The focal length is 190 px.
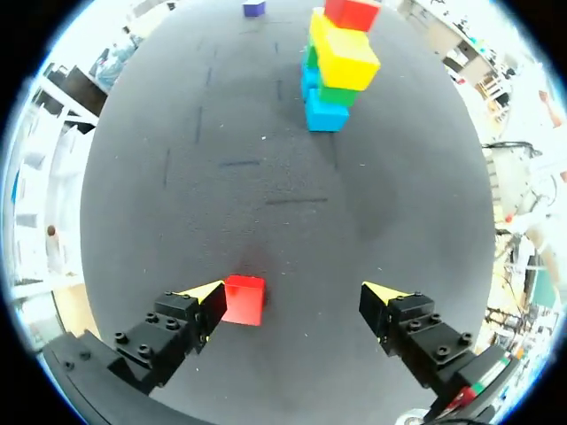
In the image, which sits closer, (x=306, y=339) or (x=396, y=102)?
(x=306, y=339)

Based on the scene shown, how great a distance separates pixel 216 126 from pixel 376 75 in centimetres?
21.4

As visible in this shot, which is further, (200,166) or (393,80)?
(393,80)

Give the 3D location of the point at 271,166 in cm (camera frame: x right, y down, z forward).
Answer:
(-1.8, -4.3, 15.7)

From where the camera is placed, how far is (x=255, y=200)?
0.502ft

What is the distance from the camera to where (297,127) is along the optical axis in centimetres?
16.2

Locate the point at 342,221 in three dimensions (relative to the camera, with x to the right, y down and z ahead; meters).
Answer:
(0.043, 0.005, 0.157)

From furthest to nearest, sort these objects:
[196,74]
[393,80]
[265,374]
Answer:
[393,80], [196,74], [265,374]

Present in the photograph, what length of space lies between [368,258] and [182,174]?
18.7 centimetres

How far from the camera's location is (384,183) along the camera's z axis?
6.45 inches

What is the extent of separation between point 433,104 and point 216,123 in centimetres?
30.6

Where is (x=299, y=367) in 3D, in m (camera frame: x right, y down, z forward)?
(0.008, 0.152, 0.141)

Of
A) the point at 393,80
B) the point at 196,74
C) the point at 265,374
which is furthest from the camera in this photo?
the point at 393,80

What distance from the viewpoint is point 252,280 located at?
0.139 m

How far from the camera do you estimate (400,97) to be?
0.178 meters

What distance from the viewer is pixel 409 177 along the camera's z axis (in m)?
0.167

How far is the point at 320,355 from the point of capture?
0.474ft

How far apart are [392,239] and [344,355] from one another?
0.419ft

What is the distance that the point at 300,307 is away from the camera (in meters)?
0.148

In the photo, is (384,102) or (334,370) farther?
(384,102)

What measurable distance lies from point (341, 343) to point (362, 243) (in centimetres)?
10.3

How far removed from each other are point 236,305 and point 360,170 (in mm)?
155

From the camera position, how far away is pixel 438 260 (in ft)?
0.534
